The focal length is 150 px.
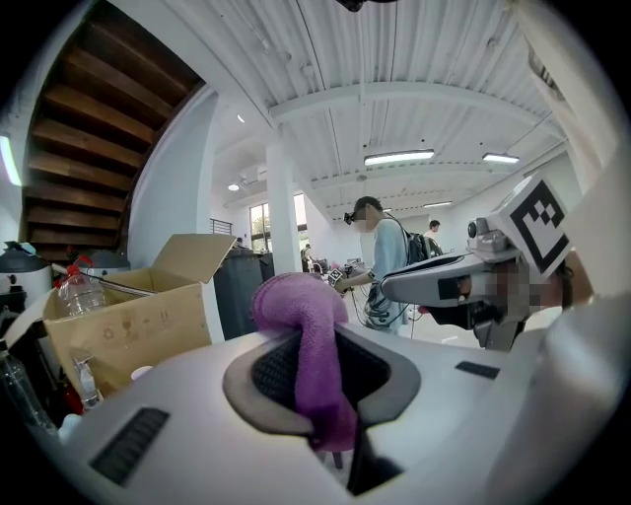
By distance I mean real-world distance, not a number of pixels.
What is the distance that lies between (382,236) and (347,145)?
2.057 m

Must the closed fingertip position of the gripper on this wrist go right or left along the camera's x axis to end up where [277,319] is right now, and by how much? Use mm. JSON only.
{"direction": "left", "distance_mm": 35}

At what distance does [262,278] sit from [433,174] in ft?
12.893

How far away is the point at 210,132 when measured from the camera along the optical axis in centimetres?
75.3

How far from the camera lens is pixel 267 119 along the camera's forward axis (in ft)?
3.926

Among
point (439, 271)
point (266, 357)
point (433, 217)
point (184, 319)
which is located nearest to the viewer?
point (266, 357)

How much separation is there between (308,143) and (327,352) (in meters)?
2.556

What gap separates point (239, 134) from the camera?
64.48 inches

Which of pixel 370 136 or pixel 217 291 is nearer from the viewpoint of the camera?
pixel 217 291

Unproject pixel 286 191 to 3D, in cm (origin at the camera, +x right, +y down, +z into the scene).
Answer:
(-31.9, -66.5, 150.7)

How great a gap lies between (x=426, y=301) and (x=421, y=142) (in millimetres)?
3147

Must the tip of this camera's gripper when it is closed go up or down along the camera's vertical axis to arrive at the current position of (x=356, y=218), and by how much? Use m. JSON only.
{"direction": "up", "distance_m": 0.312}

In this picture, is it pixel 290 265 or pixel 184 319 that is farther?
pixel 290 265

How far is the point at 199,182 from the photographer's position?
718 millimetres

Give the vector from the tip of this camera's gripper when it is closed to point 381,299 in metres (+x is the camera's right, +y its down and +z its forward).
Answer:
(0.383, 0.221, 0.729)

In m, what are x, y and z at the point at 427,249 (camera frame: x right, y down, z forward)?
(0.692, -0.031, 0.805)

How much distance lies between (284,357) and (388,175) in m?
3.571

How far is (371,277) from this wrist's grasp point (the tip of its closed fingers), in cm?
80.3

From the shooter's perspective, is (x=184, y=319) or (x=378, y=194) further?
(x=378, y=194)

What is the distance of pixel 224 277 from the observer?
3.181 feet

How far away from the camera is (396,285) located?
5.23 inches

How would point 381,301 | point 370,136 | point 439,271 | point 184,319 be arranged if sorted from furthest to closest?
point 370,136 > point 381,301 > point 184,319 > point 439,271

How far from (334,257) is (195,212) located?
158.32 inches

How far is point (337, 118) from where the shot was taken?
4.973 feet

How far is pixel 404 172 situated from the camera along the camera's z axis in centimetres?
269.3

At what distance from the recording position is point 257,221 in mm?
4098

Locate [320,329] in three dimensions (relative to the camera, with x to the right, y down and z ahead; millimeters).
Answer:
(3, 47, 87)
